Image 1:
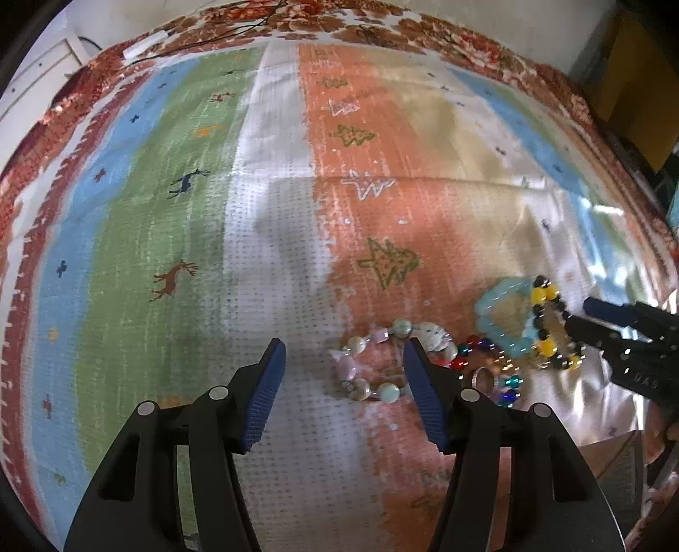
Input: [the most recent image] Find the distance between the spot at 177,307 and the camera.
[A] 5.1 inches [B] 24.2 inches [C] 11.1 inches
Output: [A]
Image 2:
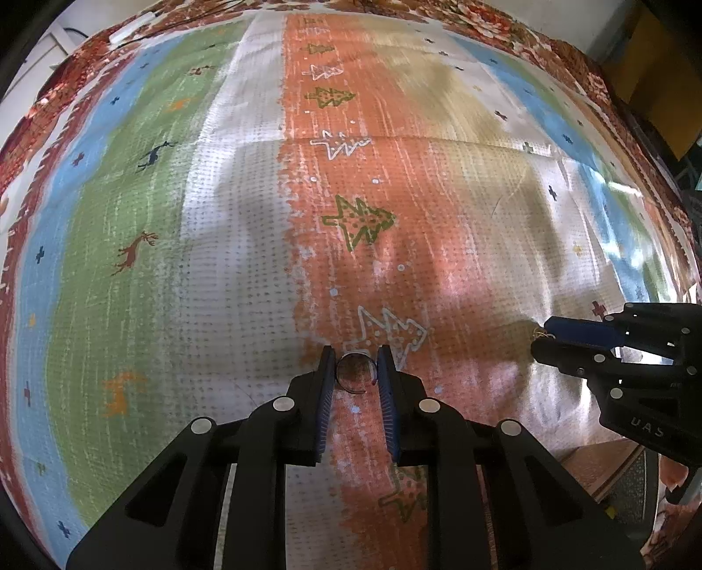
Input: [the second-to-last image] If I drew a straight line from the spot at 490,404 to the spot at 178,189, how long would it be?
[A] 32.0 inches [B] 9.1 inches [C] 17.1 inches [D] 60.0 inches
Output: [B]
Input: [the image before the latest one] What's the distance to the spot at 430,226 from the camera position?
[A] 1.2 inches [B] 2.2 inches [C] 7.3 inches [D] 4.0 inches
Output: [C]
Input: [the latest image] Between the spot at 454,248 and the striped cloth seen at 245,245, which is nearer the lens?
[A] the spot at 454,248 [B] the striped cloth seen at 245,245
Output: [B]
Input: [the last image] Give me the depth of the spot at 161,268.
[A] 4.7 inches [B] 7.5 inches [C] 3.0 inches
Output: [A]
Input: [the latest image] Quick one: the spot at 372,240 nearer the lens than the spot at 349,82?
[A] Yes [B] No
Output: [A]
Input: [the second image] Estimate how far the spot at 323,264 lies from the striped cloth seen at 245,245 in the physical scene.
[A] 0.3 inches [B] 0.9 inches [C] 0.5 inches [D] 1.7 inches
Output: [D]
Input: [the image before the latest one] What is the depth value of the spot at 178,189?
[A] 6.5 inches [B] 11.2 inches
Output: [A]
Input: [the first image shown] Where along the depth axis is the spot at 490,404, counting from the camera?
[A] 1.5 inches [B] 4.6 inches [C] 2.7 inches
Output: [C]
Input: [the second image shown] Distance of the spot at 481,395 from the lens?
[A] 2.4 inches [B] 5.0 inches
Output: [B]
